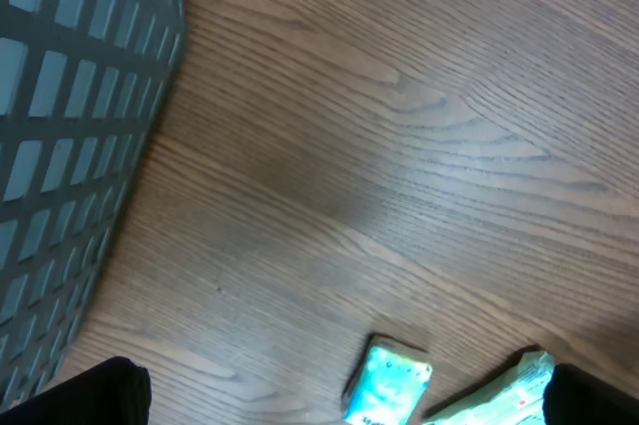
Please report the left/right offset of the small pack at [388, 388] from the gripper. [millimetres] right by 36
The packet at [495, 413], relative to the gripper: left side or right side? right
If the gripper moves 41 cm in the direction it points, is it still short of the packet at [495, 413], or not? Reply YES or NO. NO
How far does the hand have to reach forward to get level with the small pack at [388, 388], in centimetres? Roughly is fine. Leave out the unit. 18
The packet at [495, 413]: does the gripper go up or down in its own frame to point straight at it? down
